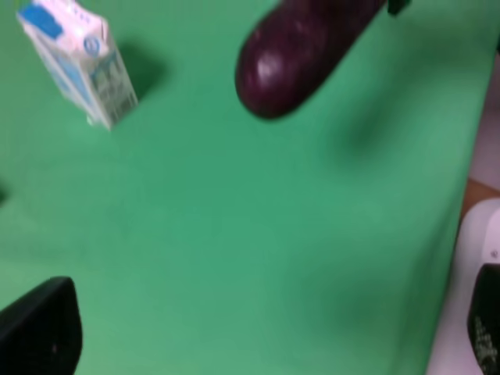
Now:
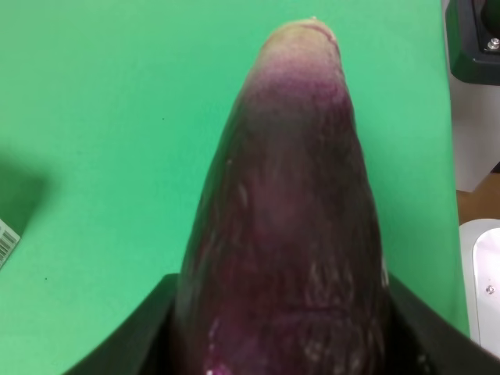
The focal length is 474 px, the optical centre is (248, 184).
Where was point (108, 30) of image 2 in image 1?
out of view
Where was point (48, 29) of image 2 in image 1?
out of view
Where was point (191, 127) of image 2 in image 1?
hidden
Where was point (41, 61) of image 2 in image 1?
out of view
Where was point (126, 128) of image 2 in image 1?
[223, 48]
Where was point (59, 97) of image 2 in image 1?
[180, 16]
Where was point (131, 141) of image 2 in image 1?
[225, 57]
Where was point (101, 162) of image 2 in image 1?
[200, 68]
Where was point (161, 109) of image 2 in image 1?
hidden
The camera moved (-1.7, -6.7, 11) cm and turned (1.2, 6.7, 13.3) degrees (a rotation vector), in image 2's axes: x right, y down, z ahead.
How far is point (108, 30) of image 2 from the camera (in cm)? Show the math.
Same point in image 1: out of view, so can't triangulate
Depth: about 39.1 cm
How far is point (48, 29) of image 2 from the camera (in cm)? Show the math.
Same point in image 1: out of view, so can't triangulate
Depth: about 39.0 cm
